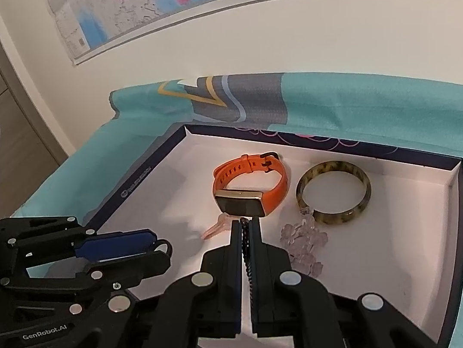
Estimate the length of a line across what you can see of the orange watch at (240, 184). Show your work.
Actual span ≈ 6.8 cm
Edges: (212, 186), (288, 183)
Span in the image = √((288 - 212)² + (186 - 183)²) = 76 px
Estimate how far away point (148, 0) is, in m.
0.334
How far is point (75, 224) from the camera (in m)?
0.170
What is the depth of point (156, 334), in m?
0.052
